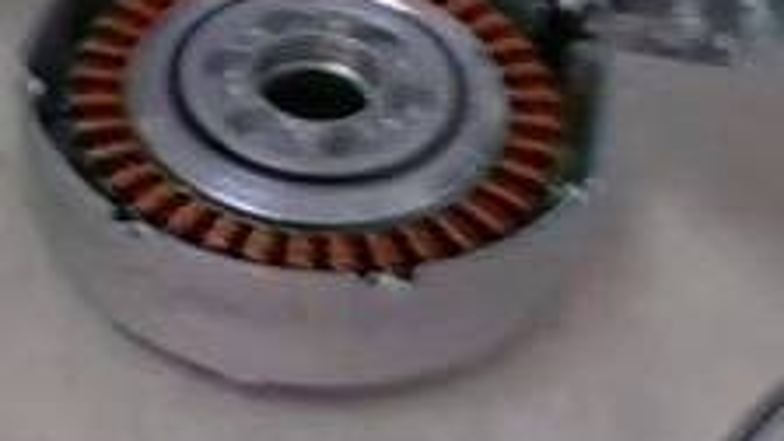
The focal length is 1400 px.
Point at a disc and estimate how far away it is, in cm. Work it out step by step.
Location: (313, 103)
Edges: (29, 136), (593, 136)
Apparent span = 593 − 29 = 564 px
Actual span ≈ 8.7 cm
Depth = focal length × actual span / apparent span = 1400 × 8.7 / 564 = 21.6 cm
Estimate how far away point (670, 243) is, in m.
0.235
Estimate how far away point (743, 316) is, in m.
0.224
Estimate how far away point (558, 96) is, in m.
0.221
